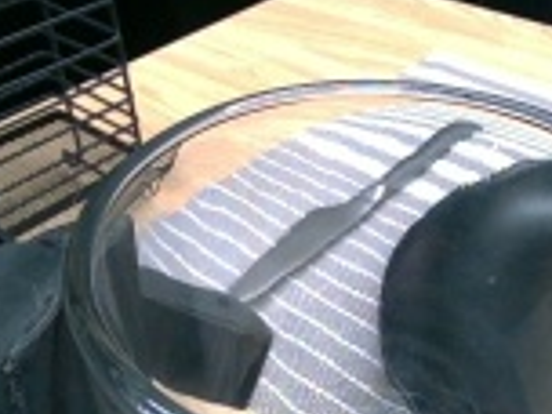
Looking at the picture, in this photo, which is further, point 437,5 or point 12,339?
point 437,5

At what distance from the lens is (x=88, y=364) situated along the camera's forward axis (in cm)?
7.2

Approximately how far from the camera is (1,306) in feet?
0.267

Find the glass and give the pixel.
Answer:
(390, 412)

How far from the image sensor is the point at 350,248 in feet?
0.404

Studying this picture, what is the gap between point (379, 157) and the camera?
115mm

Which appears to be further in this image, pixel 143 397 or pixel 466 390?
pixel 466 390

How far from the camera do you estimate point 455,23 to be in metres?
0.565

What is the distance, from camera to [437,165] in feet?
0.371

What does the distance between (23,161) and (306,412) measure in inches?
13.77

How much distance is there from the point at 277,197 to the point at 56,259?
3.6cm

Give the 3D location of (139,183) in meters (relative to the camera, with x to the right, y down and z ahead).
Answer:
(-0.016, -0.003, 0.094)

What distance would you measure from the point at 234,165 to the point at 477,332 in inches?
1.80

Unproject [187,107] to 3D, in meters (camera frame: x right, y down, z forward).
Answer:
(-0.054, -0.061, 0.494)

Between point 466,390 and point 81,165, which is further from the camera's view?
point 81,165

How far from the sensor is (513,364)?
0.115 meters

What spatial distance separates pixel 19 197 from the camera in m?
0.415

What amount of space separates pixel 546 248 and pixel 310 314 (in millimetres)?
40
